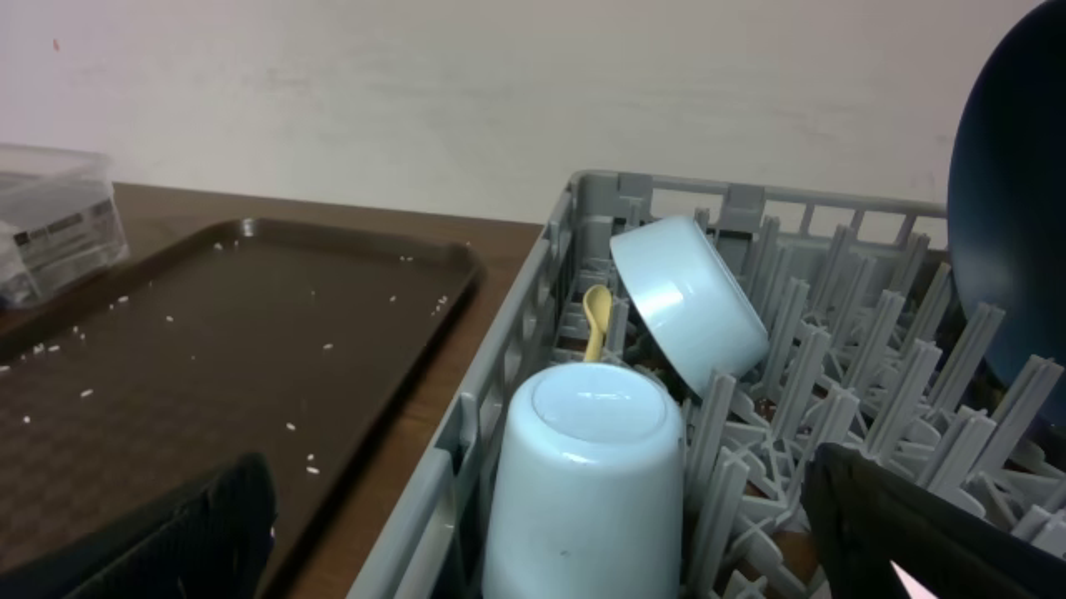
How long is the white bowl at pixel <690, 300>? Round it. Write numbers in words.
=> ten centimetres
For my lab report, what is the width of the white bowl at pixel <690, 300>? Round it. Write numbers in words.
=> five centimetres
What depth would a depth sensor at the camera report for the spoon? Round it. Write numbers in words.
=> forty-two centimetres
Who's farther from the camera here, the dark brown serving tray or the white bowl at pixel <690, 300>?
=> the dark brown serving tray
